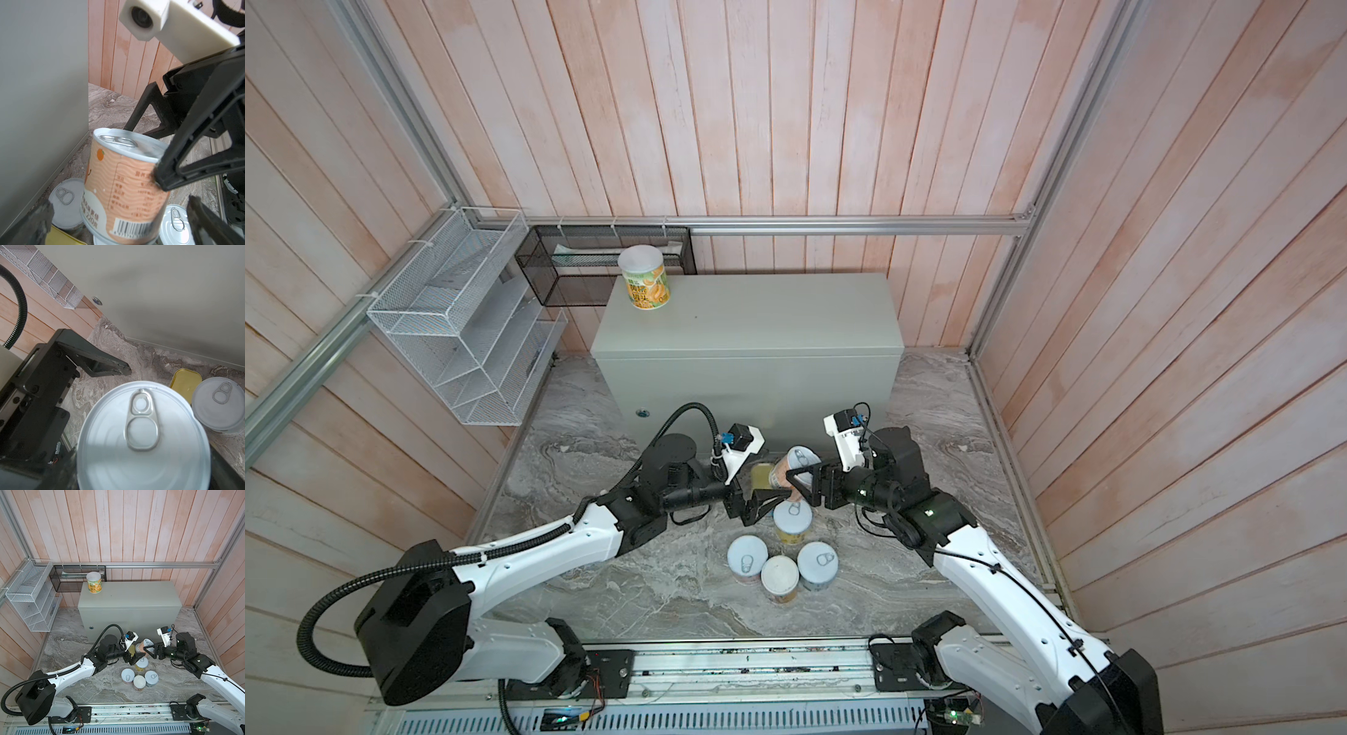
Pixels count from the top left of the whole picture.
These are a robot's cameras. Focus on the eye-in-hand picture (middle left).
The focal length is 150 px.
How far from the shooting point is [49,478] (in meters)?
0.070

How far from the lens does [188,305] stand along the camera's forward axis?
0.186 metres

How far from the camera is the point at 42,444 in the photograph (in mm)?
160

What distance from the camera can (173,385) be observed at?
0.277 metres

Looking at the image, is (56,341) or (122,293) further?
(122,293)

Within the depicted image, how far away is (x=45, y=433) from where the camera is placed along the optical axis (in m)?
0.162

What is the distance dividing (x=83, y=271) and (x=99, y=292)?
0.047m

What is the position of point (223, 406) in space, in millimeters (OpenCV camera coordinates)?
(147, 54, 195)

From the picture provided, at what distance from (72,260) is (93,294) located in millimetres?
81

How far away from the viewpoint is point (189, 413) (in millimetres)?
80

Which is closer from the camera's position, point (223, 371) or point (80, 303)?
point (223, 371)

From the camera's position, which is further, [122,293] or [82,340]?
[122,293]

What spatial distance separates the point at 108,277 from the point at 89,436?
239 millimetres

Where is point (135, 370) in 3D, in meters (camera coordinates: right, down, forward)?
(0.039, 0.008, 0.429)

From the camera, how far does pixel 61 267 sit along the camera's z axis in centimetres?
32.0

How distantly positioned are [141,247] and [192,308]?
0.093m

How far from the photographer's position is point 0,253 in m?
0.510

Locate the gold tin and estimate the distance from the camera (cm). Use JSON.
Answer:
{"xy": [186, 383], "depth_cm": 26.1}
